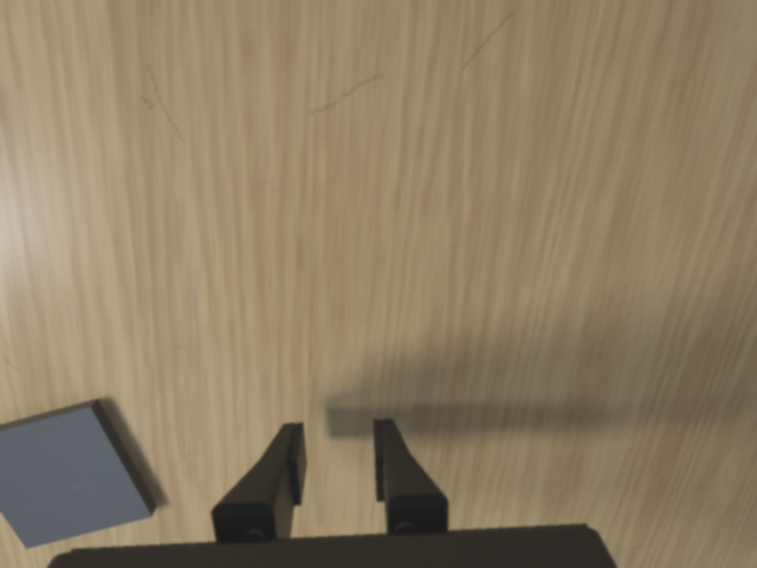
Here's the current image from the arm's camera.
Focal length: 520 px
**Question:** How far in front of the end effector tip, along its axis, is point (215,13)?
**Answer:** Around 0.9 cm.

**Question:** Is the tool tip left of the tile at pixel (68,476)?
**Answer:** Nope.

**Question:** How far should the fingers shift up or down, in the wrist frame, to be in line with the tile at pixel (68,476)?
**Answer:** Down: 1.5 cm.

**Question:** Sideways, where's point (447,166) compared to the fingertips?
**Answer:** Right: 3.2 cm.

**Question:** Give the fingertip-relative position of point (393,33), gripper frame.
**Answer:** Right: 1.7 cm, then up: 11.9 cm, then forward: 1.0 cm.

